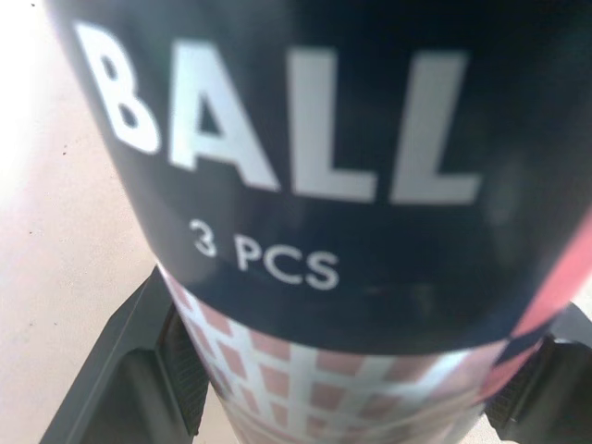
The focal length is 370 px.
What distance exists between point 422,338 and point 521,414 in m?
0.024

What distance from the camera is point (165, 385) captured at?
0.064 metres

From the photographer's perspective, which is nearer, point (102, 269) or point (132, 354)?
point (132, 354)

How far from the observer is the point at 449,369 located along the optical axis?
0.073 meters

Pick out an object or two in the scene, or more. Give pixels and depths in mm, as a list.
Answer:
- tube (305,184): 56 mm

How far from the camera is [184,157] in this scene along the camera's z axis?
6.1 cm

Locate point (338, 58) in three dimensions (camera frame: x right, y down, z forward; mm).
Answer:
(5, -21, 47)

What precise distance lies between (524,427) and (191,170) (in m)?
0.077

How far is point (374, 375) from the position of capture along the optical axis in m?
0.073

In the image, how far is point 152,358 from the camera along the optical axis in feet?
0.203

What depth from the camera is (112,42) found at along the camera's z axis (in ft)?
0.184

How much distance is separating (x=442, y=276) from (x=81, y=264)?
110mm

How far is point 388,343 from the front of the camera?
0.069 meters

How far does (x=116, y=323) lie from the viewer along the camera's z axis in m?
0.065

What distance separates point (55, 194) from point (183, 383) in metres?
0.091

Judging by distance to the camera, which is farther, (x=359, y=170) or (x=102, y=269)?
(x=102, y=269)

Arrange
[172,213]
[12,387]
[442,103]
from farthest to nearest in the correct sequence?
[12,387], [172,213], [442,103]

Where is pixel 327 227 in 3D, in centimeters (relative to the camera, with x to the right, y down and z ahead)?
(0.5, 0.1, 5.9)
